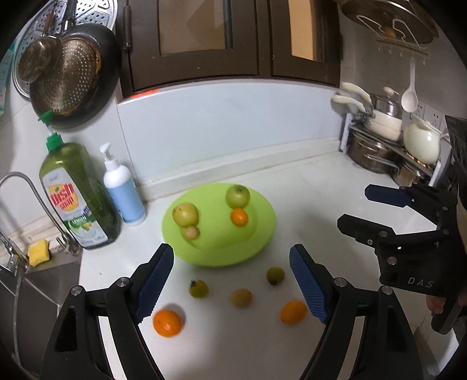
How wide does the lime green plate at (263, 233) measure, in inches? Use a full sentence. The span of the lime green plate at (263, 233) from edge to edge is 8.6in.
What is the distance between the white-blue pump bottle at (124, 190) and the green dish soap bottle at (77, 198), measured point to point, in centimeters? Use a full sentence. A straight line from the white-blue pump bottle at (124, 190) to the green dish soap bottle at (77, 198) would be 9.7cm long.
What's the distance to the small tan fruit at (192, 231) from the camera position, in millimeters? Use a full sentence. In camera coordinates, the small tan fruit at (192, 231) has a depth of 308mm.
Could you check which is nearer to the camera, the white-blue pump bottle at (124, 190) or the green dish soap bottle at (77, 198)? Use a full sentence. Of the white-blue pump bottle at (124, 190) and the green dish soap bottle at (77, 198), the camera is closer to the green dish soap bottle.
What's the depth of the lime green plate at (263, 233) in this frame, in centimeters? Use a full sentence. From the lens, the lime green plate at (263, 233) is about 31.1cm away.
